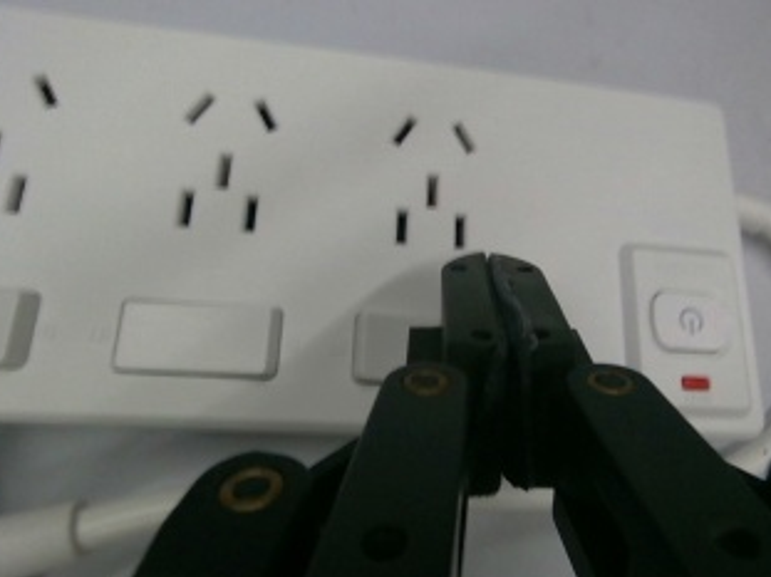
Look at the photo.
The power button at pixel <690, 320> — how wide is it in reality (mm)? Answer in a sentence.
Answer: I'd estimate 12 mm.
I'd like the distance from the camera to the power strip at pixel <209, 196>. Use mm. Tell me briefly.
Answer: Somewhere near 109 mm.
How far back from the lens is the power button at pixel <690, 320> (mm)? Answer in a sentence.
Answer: That's 119 mm.
